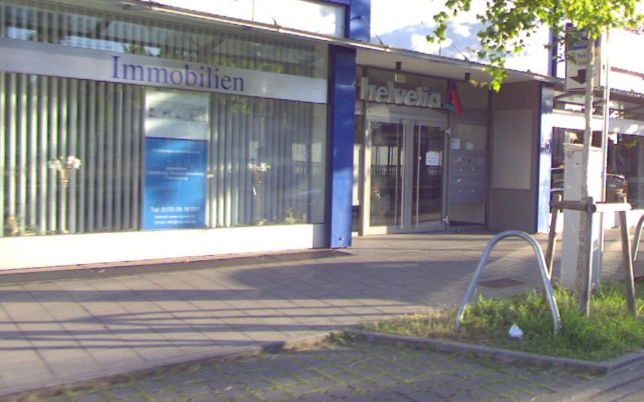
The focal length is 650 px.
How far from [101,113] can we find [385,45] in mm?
3876

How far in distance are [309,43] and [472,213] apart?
20.0 ft

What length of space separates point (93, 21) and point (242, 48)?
2.08 metres

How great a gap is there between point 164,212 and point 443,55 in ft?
15.2

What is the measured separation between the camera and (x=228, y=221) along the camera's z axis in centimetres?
971

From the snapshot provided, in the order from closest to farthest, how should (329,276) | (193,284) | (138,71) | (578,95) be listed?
(193,284)
(329,276)
(138,71)
(578,95)

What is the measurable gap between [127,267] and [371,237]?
453 cm

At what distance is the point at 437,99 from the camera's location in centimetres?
1548

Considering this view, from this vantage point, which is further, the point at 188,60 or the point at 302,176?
the point at 302,176

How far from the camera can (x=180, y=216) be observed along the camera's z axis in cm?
891

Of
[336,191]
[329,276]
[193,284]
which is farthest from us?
[336,191]

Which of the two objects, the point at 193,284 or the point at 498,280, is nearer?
the point at 193,284

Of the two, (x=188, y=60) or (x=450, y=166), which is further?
(x=450, y=166)

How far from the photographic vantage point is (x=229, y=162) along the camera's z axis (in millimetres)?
9682

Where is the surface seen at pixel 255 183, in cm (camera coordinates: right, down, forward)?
(-99, -26, 997)

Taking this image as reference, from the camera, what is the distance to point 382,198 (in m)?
17.4

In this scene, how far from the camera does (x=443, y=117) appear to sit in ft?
42.7

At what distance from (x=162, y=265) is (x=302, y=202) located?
3014 millimetres

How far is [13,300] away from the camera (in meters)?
6.30

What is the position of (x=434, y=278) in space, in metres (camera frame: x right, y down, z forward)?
(1.37, 0.91, 7.74)

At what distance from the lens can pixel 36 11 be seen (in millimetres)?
8504

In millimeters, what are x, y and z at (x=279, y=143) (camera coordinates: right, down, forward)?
(-733, -967, 11354)

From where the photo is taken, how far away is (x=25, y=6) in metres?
8.13
